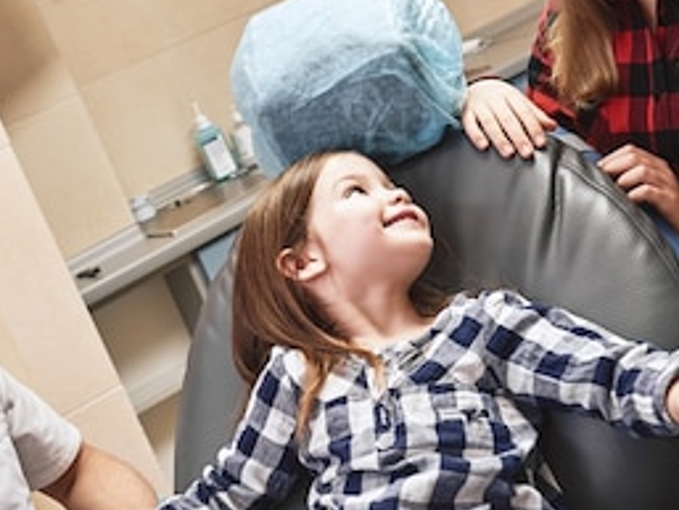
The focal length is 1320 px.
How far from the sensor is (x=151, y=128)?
3.55m

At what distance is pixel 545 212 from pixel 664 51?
0.25m

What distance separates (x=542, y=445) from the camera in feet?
4.90

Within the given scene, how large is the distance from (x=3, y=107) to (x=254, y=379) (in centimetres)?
167

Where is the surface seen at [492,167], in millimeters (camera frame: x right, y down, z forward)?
(185, -105, 1608)

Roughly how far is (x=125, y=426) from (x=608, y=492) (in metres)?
1.55

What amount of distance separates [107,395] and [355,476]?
52.2 inches

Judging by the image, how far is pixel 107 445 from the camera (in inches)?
108

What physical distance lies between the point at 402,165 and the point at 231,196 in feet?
5.19

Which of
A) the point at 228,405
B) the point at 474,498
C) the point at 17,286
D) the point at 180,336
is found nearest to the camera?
the point at 474,498

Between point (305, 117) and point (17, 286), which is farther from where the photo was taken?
point (17, 286)

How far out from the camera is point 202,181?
358 cm

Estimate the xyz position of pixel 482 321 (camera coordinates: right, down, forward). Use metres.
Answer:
(0.16, 0.08, 1.52)

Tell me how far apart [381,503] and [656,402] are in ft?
1.12

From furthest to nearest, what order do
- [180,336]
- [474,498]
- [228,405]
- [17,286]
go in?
[180,336] → [17,286] → [228,405] → [474,498]

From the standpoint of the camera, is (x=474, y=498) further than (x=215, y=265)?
No

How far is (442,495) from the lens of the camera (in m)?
1.44

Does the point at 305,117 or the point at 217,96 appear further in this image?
the point at 217,96

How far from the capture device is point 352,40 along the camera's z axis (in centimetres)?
159

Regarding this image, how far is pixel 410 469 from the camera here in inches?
58.3

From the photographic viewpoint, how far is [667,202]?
60.1 inches

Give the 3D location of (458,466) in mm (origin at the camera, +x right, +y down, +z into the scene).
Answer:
(129, 230, 1438)

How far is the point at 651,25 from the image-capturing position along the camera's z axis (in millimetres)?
1620
